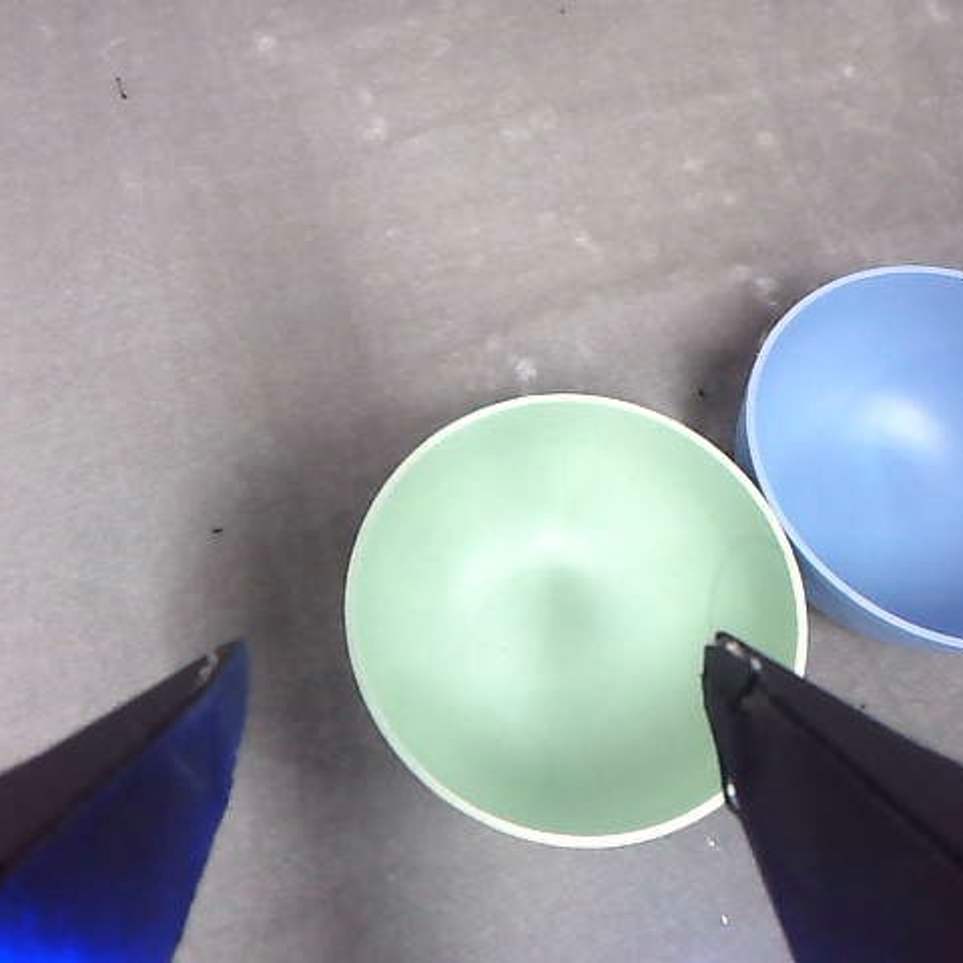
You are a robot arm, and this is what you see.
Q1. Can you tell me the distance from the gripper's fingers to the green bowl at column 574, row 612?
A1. 236mm

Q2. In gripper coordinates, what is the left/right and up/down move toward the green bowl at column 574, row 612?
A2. right: 38mm, then down: 105mm

